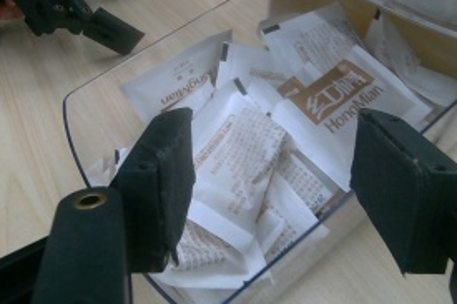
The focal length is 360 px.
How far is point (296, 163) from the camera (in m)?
0.16
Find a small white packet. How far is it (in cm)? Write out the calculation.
Position in the image: (158, 88)
Edges: (132, 104), (218, 57)
Span in pixels = √((218 − 132)² + (104 − 57)²) = 98 px
Actual span ≈ 5.4 cm
Depth = focal length × actual span / span in pixels = 360 × 5.4 / 98 = 19.8 cm
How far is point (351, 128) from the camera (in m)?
0.16
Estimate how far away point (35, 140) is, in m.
0.23
